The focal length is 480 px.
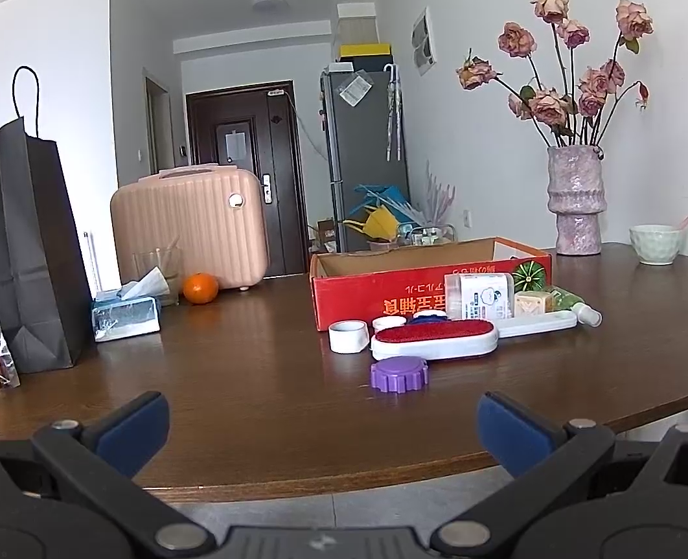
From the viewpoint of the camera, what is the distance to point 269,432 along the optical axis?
367 mm

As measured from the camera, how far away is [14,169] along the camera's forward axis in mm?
492

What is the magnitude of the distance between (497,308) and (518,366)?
114 mm

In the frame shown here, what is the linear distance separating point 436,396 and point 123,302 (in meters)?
0.478

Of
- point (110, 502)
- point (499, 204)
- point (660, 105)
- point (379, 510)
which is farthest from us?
point (499, 204)

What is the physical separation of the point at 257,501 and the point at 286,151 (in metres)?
4.996

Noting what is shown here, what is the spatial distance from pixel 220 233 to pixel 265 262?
104 mm

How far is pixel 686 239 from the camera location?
2.791 feet

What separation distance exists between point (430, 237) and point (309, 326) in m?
1.856

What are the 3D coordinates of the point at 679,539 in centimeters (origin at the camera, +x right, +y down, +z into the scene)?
(4.8, 3.7, 4.9)

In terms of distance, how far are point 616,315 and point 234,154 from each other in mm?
4881

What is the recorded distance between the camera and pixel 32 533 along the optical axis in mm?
50

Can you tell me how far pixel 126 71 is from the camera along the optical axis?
303.0 centimetres

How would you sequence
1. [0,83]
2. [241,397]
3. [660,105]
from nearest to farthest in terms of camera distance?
[241,397]
[660,105]
[0,83]

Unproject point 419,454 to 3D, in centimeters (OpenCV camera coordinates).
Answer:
(5.3, 12.0, 31.6)

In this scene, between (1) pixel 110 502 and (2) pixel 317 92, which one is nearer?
(1) pixel 110 502

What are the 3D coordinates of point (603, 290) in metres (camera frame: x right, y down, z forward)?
(0.403, 0.018, 0.677)

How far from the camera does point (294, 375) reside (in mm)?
483

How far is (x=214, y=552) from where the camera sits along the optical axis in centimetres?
5.5

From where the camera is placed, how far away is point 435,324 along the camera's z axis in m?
0.509

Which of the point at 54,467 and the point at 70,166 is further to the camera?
the point at 70,166

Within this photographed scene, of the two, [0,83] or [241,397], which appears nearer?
[241,397]

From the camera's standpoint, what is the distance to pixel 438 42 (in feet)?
7.691
